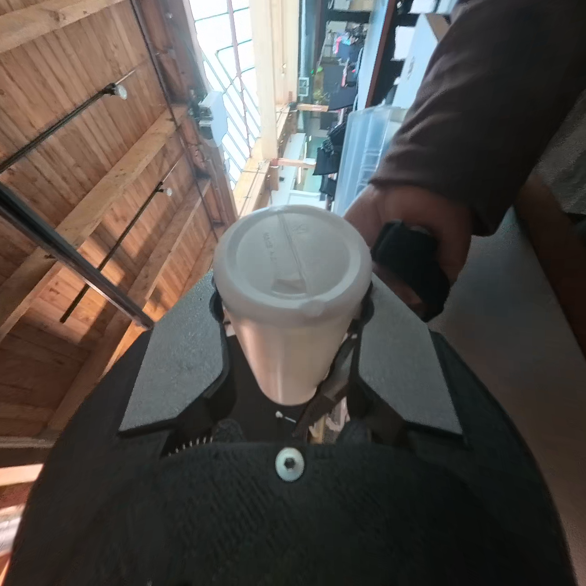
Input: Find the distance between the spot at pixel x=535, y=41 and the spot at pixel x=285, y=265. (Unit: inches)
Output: 6.2 in
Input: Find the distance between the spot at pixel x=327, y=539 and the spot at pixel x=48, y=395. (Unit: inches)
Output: 148.7 in
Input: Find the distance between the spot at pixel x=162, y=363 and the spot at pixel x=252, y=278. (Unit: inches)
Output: 1.7 in
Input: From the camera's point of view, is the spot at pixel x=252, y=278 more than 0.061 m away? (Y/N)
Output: Y
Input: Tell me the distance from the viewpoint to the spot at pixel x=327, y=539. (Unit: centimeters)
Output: 4.1 cm
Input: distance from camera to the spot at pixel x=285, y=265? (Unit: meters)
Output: 0.104 m
